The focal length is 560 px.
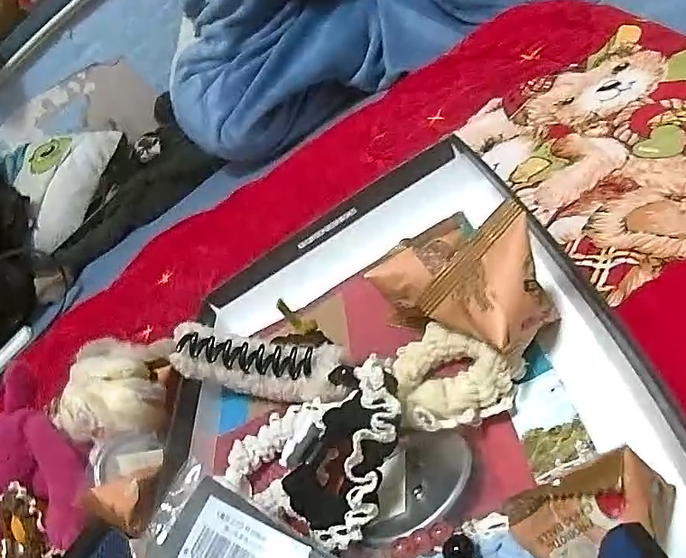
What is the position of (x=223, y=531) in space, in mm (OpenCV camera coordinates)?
(-43, 88, 179)

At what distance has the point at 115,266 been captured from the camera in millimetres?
857

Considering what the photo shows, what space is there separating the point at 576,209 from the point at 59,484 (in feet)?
1.173

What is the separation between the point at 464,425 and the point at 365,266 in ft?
0.575

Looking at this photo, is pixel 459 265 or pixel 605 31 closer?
pixel 459 265

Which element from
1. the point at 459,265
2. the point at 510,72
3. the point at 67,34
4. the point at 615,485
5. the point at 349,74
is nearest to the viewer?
the point at 615,485

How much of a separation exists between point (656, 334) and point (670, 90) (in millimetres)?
224

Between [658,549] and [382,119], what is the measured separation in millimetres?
553

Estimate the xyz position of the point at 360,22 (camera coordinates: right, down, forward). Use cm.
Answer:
(2.2, -36.4, 72.4)

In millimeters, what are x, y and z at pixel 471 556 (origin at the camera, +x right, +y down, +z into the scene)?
(38, 81, 147)

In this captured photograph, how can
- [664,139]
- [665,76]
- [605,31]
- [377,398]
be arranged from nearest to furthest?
[377,398] < [664,139] < [665,76] < [605,31]

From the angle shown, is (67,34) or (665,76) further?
(67,34)

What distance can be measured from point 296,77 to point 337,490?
2.106 feet

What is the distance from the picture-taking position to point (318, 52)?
2.387 feet

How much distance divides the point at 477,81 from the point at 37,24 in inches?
42.24

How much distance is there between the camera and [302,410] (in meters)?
0.263

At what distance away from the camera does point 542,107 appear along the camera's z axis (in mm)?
396

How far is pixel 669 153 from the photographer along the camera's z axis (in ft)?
0.900

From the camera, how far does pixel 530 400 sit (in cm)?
20.0

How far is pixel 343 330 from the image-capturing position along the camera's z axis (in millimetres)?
316

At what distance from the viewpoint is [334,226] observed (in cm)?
37.7

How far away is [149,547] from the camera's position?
0.611ft

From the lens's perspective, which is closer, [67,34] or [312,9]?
[312,9]
